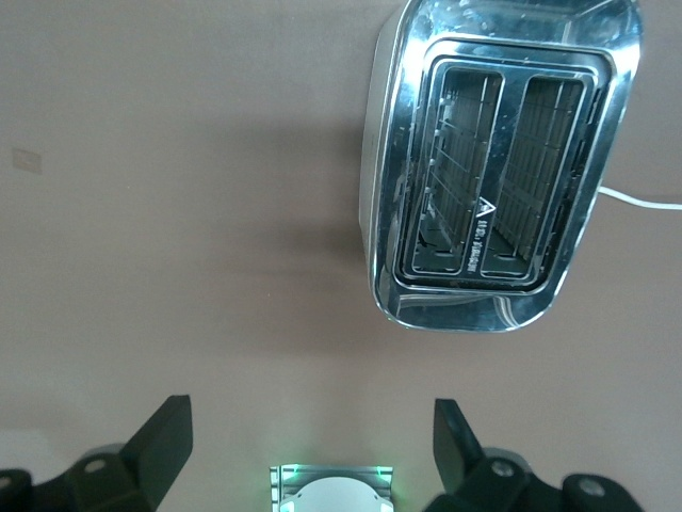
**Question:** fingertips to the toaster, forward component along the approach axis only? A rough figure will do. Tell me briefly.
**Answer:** Approximately 11 cm.

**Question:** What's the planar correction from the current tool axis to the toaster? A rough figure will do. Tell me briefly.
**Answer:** Just 11 cm to the right and 14 cm up.

